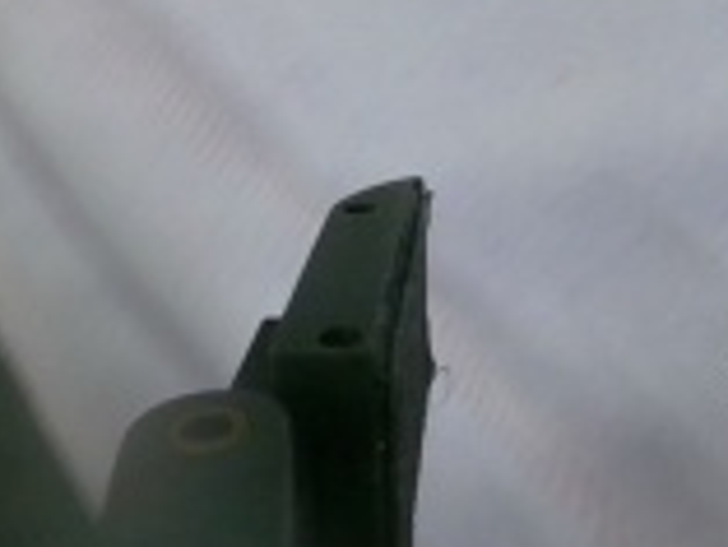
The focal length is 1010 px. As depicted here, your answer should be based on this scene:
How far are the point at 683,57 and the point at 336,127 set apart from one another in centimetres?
6.8

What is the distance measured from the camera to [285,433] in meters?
0.072

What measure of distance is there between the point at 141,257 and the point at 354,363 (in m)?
0.120

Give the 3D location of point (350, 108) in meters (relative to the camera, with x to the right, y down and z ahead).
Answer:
(-0.002, -0.031, 0.192)

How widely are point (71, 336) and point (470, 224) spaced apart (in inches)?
2.93

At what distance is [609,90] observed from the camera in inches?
7.27

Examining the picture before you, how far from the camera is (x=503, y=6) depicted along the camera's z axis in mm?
198

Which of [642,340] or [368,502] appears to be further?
[642,340]

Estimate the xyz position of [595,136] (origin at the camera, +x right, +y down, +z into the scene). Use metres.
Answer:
(0.043, -0.025, 0.180)

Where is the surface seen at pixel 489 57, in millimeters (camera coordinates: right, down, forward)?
(25, -42, 193)

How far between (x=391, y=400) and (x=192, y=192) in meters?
0.120

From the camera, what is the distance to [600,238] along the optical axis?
17.3 centimetres

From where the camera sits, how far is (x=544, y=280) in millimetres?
172

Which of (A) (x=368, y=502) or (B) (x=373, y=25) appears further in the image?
(B) (x=373, y=25)

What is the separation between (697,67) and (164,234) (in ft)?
0.340

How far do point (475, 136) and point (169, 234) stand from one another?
58mm

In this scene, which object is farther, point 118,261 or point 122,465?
point 118,261

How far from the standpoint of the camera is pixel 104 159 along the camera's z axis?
19.7 centimetres

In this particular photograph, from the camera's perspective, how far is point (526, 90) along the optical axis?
0.616 ft

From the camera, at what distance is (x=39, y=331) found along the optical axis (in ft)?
0.634

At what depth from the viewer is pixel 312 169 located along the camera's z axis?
0.186m
